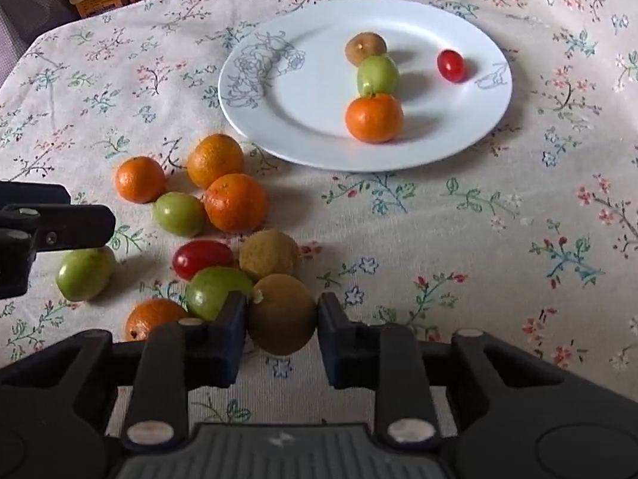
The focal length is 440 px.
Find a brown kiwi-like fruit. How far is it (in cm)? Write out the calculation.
Position in the image: (280, 315)
Edge pixels: (281, 274), (281, 356)
Span in pixels = 356 - 274 = 82 px
Physical span ≈ 2.7 cm
Depth = focal length × physical span / span in pixels = 440 × 2.7 / 82 = 14.5 cm
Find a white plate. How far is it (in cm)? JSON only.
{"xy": [287, 81], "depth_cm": 31.3}
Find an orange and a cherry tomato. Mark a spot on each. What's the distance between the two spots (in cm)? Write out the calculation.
Orange: pixel (234, 202), depth ≈ 22.5 cm
Cherry tomato: pixel (201, 253), depth ≈ 21.4 cm
Offset in the image plane ≈ 2.9 cm
Depth offset = 22.5 - 21.4 = 1.1 cm
Total distance = √(offset in the image plane² + depth offset²) = √(2.9² + 1.1²) = 3.1 cm
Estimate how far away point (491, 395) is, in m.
0.06
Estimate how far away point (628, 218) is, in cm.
19.4
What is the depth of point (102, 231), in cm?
17.7
